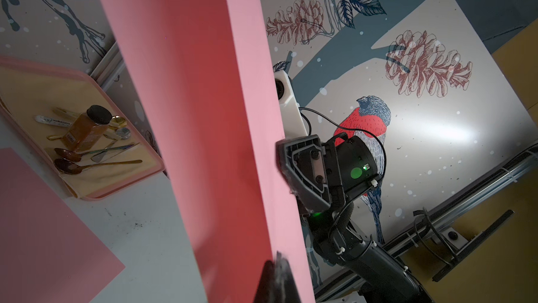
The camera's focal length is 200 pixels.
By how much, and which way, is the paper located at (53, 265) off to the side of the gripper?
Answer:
35.5 centimetres left
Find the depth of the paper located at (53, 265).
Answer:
About 32.3 centimetres
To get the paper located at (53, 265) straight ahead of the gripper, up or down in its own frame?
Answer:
Down
